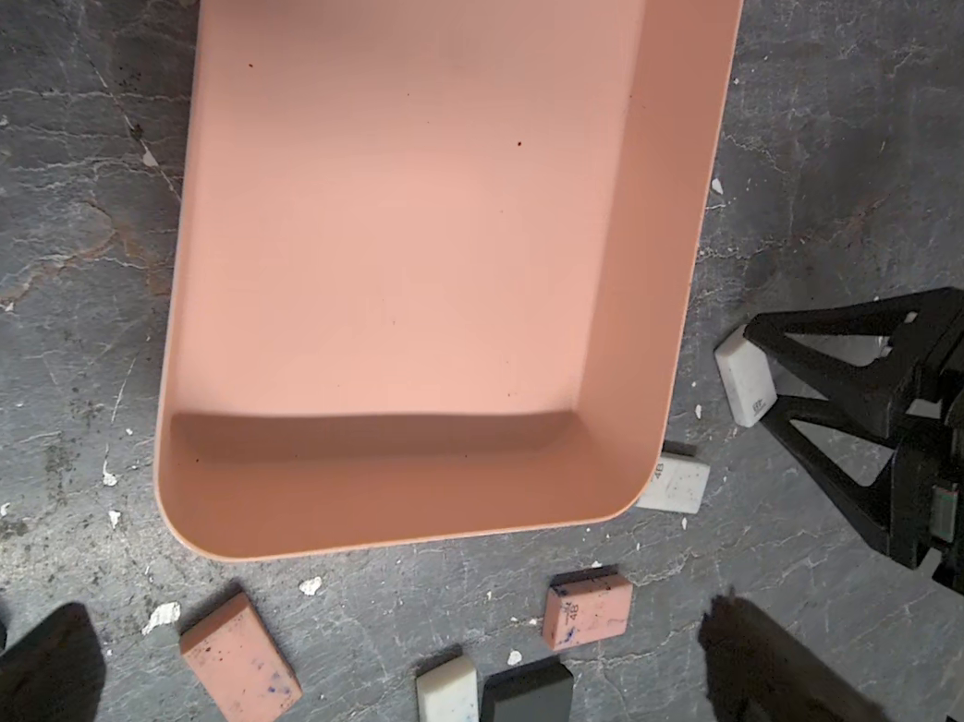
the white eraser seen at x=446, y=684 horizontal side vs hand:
right
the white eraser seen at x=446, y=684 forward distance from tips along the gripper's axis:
9.6 centimeters
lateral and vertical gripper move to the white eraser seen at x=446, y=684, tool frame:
right by 1.7 centimeters / down by 16.0 centimeters
